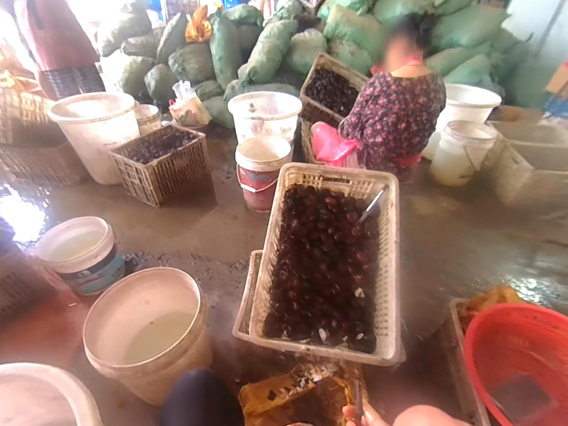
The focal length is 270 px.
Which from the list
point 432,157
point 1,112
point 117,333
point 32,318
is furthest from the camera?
point 432,157

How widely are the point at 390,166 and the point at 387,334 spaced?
0.891 meters

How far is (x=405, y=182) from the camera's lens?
144.1 centimetres

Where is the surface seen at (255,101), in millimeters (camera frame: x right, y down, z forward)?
(-210, -824, 1986)

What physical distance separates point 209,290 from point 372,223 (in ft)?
2.616

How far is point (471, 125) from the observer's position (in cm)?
185.6

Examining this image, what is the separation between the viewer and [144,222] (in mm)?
1652

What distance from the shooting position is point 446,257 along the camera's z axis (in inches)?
51.05

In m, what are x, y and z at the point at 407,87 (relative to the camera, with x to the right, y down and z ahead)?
(0.546, -0.554, 1.188)

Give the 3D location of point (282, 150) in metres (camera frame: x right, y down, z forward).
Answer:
(-0.005, -0.379, 1.623)

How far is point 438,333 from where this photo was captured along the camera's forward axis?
0.902m

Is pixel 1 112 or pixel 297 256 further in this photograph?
pixel 1 112

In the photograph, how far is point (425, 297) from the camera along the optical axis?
1.168 meters

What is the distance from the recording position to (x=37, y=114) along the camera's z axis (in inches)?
64.54

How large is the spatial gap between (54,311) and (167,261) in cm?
48.6

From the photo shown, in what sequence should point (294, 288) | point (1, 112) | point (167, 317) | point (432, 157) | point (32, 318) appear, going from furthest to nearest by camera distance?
point (432, 157)
point (1, 112)
point (32, 318)
point (167, 317)
point (294, 288)

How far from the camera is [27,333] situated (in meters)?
1.126

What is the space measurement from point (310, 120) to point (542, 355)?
1.906 metres

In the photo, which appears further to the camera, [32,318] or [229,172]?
[229,172]

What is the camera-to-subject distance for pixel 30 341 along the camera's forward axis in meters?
1.125

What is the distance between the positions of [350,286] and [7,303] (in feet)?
4.459

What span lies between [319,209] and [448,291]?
2.451 ft

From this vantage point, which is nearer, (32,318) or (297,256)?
(297,256)
